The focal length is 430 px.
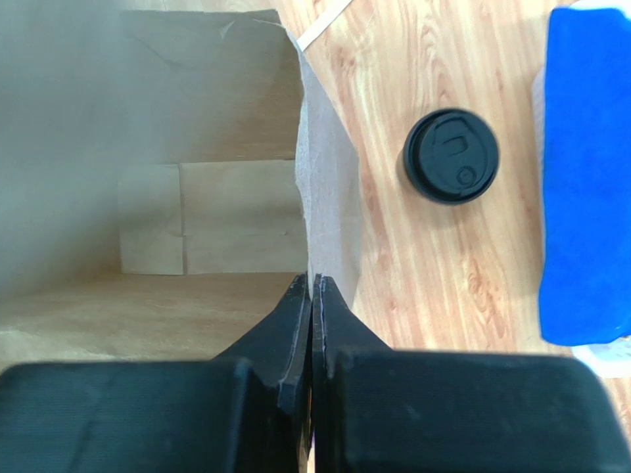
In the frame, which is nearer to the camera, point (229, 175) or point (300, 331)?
point (300, 331)

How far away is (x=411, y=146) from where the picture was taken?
384mm

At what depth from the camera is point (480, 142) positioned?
1.248 feet

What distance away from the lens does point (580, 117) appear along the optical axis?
1.221 feet

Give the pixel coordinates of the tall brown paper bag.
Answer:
(95, 148)

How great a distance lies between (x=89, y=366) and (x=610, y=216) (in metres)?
0.431

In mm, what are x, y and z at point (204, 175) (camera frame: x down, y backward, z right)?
(-56, -388, -103)

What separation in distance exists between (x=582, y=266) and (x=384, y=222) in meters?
0.194

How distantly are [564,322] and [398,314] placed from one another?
0.542 ft

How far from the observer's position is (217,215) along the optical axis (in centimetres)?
39.9

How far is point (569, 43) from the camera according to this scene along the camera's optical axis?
0.367m

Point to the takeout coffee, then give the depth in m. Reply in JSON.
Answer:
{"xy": [451, 156], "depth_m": 0.378}

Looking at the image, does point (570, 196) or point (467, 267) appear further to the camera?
point (467, 267)

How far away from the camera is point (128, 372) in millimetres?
34

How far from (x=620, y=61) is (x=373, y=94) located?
22.8cm

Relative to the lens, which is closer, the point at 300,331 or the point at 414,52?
the point at 300,331

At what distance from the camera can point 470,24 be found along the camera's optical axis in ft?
1.582

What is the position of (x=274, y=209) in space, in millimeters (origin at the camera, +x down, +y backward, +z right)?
(-25, -404, -39)

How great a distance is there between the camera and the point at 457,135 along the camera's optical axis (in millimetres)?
377
